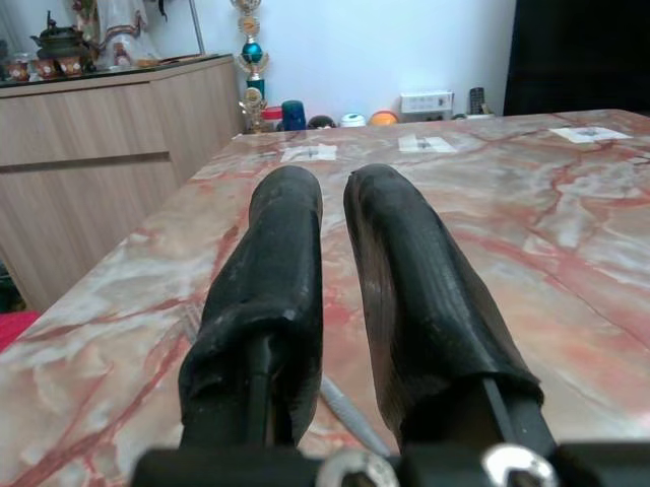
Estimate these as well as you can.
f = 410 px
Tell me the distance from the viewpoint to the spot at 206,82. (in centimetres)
111.2 cm

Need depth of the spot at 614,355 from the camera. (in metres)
0.269 m

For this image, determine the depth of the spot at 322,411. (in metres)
0.253 m

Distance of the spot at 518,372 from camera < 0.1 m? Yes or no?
yes

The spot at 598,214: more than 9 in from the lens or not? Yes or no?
yes

